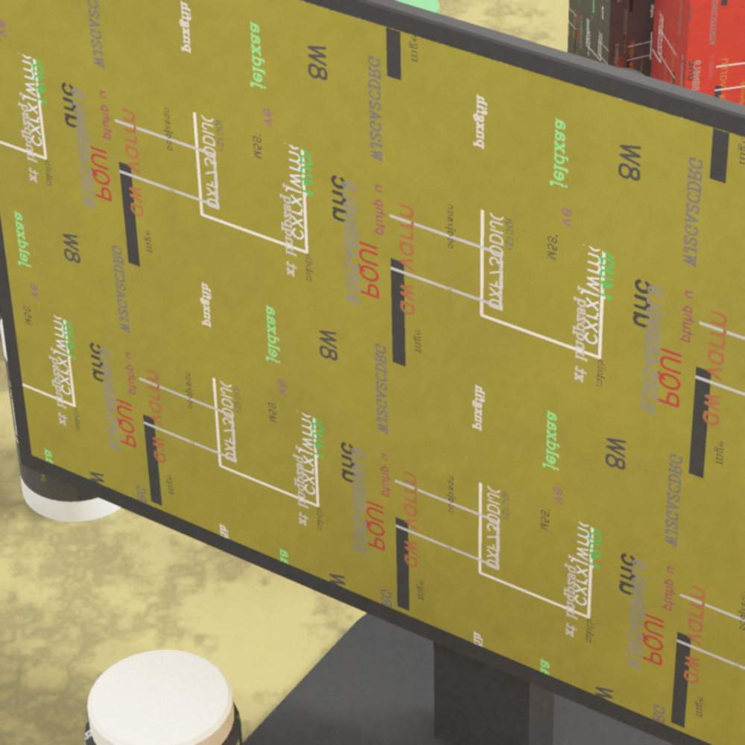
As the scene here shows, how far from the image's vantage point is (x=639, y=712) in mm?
1200

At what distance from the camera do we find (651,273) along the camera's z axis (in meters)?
1.051

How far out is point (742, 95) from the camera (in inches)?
64.67

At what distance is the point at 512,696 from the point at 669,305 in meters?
0.282

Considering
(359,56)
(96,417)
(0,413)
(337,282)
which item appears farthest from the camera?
(0,413)

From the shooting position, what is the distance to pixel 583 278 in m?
1.074

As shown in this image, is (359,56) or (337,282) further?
(337,282)

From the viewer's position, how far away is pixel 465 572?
121.6cm

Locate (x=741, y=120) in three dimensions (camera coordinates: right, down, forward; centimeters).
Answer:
(14.1, -9.6, 98.5)

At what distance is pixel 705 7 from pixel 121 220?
1.711 feet

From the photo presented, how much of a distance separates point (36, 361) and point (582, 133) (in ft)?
1.285

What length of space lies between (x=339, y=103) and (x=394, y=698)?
0.371 meters

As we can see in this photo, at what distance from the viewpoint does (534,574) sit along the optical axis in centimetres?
118.9

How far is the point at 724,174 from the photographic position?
3.291 feet

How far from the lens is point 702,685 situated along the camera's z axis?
3.825 ft

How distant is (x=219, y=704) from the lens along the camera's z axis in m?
1.155

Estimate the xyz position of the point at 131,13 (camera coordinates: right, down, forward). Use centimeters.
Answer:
(-10.7, -15.9, 114.0)

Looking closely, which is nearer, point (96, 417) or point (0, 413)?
point (96, 417)

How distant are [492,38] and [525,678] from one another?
0.345m

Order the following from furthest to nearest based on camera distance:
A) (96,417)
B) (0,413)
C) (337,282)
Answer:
(0,413), (96,417), (337,282)

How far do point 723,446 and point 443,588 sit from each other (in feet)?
0.662

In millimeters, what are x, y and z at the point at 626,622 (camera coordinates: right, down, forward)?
(115, 114, 1172)
